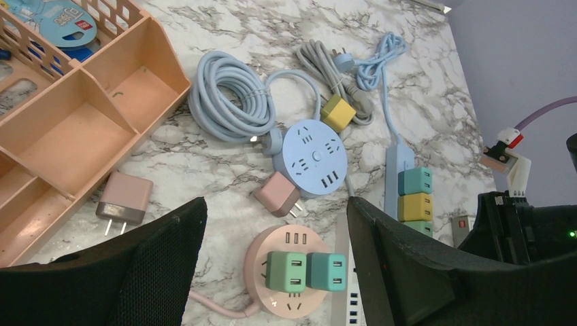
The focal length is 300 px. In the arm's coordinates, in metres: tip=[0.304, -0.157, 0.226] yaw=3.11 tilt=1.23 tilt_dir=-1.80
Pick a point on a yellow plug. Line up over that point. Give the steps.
Yellow plug: at (337, 112)
Going straight down, the gripper lands at: (188, 232)
Error right in the image ≈ 0.192 m
Error up in the image ≈ 0.183 m
Image right, in the arm's axes = (cos(yaw), sin(yaw)) = (cos(3.11), sin(3.11)) = (-1.000, 0.032)
Image up, in the arm's axes = (-sin(yaw), cos(yaw)) = (-0.032, -1.000)
Move = error right * image right + error up * image up = 0.192 * (-1.000, 0.032) + 0.183 * (-0.032, -1.000) = (-0.198, -0.177) m
New position = tip + move = (0.304, -0.157) + (-0.198, -0.177) = (0.106, -0.334) m
Length of the move = sqrt((-0.198)^2 + (-0.177)^2) = 0.266 m
Already lined up (within 0.02 m)? 0.266 >= 0.02, so no
